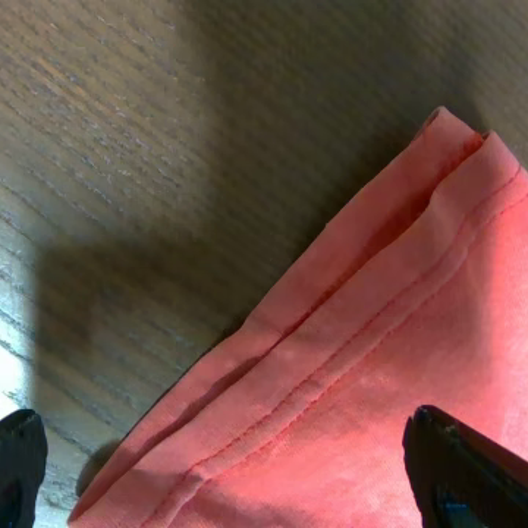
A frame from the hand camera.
lateral correction for the coral-red garment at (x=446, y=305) = 68 mm right
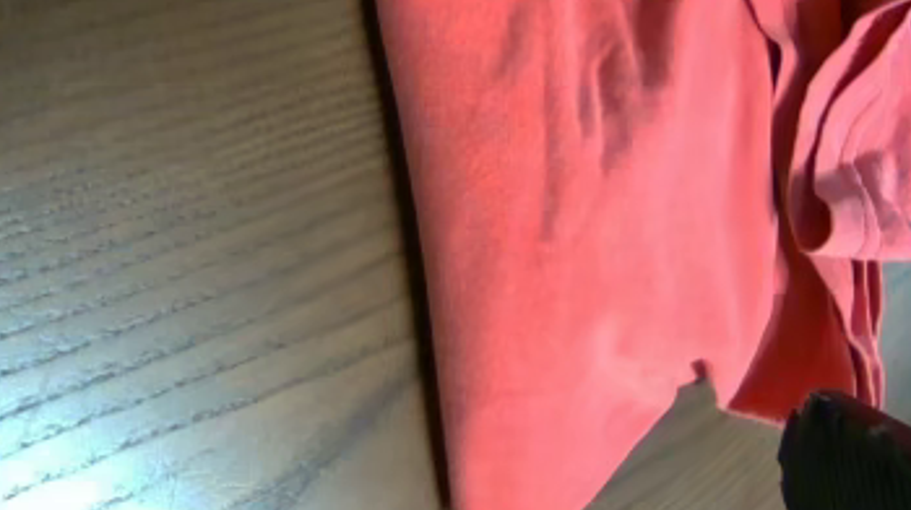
lateral correction for the coral-red garment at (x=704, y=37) = 86 mm right
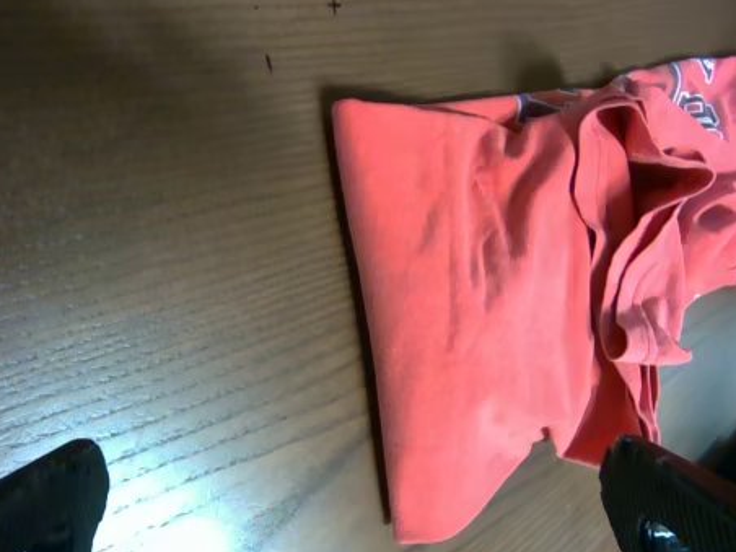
lateral correction for the coral-red garment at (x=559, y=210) = 92 mm right
